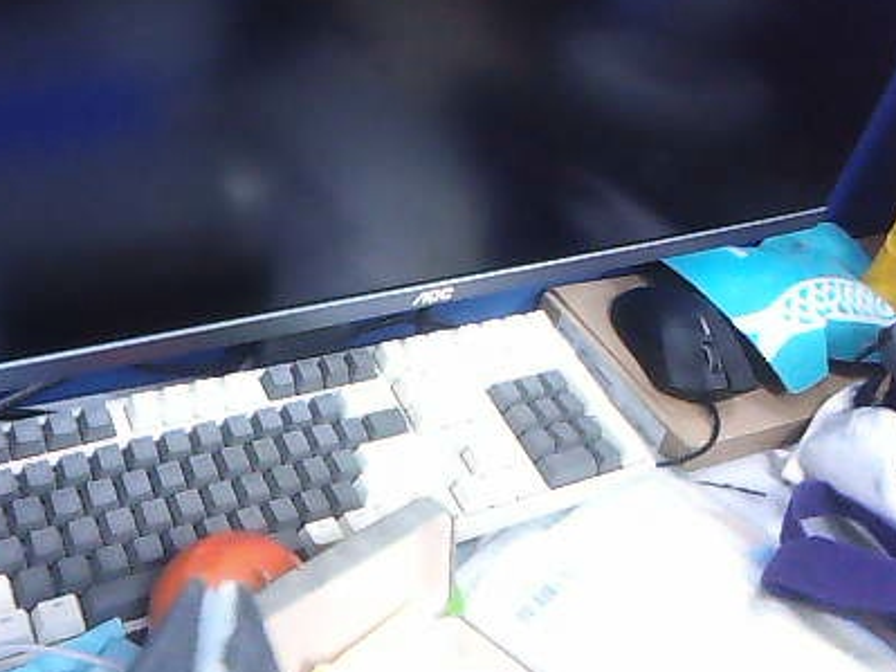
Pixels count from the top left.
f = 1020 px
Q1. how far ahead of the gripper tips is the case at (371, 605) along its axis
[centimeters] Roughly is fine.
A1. 24cm

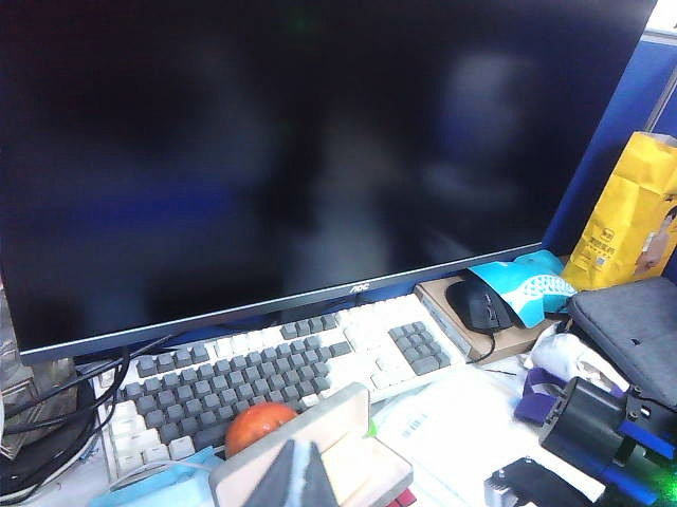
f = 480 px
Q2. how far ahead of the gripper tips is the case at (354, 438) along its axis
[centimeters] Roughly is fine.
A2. 26cm

